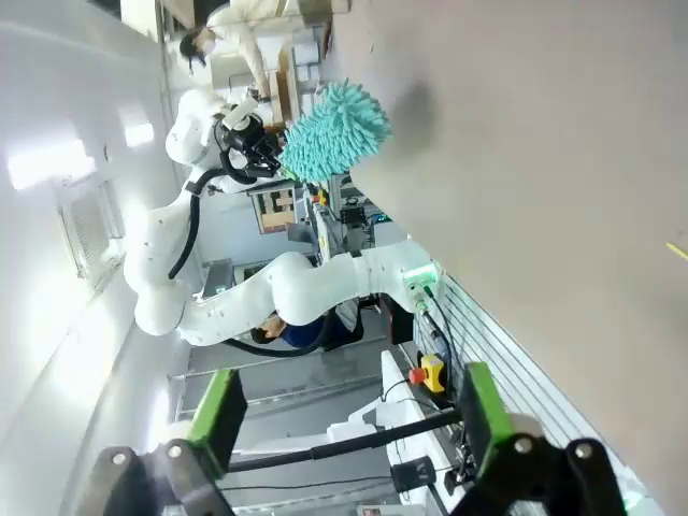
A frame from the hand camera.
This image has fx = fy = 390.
how far is it the surface at (79, 53) to the surface at (268, 432)
Use feet.
13.3 feet
Looking at this photo, is the surface at (268, 432) farther from the camera than the surface at (183, 358)? Return a boolean.
false
Please report the distance between the lens and the surface at (672, 280). Use feet.
0.6 feet
I'd like the distance from the camera to the surface at (101, 341). Use feet.
8.6 feet
distance camera the surface at (79, 53)
Use feet.
8.3 feet
what is distance of the surface at (84, 228) to the camera
Use feet.
8.5 feet
